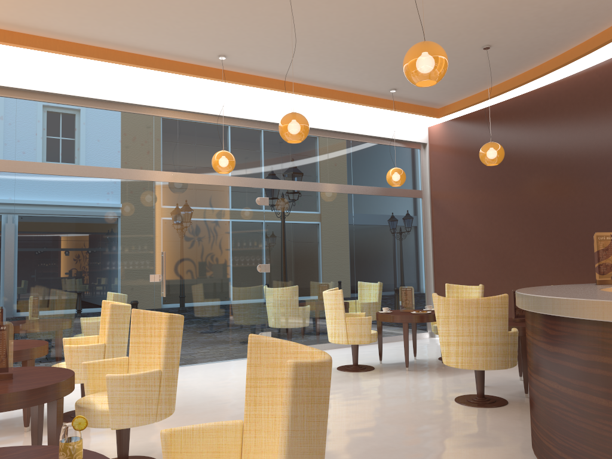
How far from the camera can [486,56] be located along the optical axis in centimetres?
695

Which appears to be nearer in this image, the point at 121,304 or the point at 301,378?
the point at 301,378

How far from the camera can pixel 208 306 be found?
7386mm

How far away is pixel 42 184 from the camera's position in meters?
6.43

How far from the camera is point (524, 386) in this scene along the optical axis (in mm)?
5069

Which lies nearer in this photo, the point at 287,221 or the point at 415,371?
the point at 415,371

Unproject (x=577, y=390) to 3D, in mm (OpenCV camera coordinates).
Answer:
(1406, 834, 2743)

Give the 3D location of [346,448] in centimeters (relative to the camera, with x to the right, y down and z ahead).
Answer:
(29, 156, 377)

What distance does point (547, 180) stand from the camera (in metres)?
7.49

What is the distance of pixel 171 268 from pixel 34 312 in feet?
5.62

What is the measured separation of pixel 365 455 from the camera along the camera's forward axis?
3.63 metres

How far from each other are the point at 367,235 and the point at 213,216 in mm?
2737

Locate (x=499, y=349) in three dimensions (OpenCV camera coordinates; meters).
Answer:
(1.71, 1.06, 4.68)

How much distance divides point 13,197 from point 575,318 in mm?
6050

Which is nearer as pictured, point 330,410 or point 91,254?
point 330,410

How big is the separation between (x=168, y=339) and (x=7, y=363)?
92cm

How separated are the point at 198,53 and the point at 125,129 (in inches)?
55.6

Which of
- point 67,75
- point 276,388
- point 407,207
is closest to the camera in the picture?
point 276,388

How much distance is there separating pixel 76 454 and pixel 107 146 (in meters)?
5.85

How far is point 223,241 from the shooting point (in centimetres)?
758

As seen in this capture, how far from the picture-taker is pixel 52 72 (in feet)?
21.3

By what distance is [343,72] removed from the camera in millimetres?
7386

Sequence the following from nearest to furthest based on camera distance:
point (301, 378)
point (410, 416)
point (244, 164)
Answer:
point (301, 378) → point (410, 416) → point (244, 164)
